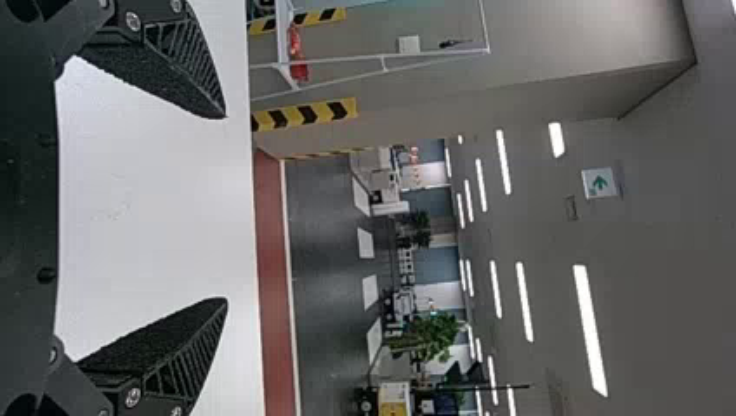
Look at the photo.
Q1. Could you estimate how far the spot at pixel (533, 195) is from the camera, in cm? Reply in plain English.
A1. 515 cm.

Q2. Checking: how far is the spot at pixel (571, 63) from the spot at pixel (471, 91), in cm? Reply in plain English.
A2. It's about 58 cm.

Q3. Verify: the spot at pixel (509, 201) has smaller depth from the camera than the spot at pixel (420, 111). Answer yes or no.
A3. no

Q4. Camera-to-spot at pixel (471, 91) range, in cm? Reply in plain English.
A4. I'd say 218 cm.

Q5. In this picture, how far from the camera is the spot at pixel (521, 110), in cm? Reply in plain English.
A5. Close to 252 cm.

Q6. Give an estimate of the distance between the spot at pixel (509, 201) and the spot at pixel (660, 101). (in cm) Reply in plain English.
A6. I get 418 cm.

